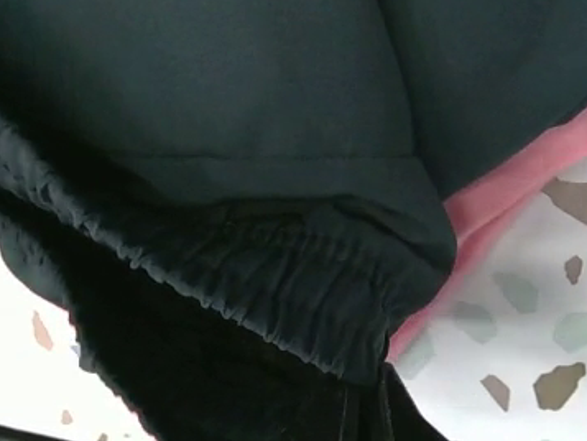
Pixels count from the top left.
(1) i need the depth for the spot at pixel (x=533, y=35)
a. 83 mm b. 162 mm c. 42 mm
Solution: b
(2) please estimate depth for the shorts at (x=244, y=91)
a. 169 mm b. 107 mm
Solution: a
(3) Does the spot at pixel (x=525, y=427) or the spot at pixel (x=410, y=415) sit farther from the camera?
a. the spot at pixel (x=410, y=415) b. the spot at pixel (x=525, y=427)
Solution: b
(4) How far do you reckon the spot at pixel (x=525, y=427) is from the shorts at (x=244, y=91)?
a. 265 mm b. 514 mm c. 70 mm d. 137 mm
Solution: d
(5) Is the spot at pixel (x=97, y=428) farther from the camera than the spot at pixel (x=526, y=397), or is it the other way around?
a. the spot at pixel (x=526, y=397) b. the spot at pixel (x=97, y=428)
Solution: b
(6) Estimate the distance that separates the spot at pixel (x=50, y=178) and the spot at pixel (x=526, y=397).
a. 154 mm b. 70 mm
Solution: a
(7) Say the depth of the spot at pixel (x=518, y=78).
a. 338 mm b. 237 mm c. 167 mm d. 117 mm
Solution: c
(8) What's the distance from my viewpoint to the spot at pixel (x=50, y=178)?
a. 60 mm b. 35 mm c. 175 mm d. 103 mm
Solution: c
